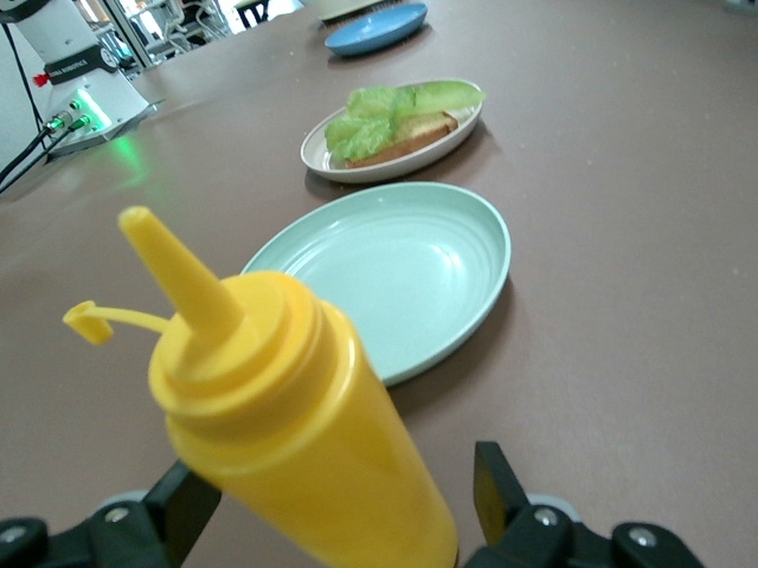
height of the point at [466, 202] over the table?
Approx. 0.9 inches.
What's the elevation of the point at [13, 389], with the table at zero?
Approx. 0.0 inches.
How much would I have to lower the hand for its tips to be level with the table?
Approx. 2.5 inches.
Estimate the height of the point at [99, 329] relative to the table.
Approx. 5.2 inches.
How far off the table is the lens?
Approx. 8.1 inches.
